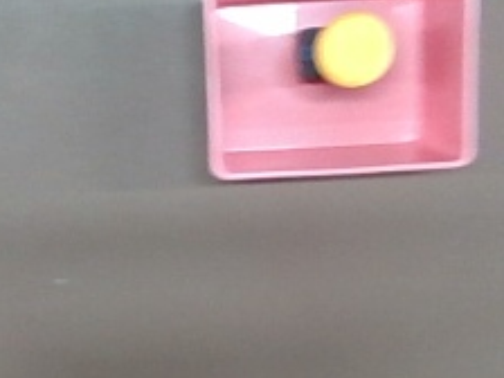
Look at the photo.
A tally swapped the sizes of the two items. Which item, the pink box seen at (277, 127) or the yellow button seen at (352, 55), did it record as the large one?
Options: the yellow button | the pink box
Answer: the yellow button
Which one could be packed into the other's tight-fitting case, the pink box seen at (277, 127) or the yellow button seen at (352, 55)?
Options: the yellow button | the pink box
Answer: the yellow button
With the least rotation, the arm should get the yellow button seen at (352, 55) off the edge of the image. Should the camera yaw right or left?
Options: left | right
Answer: left
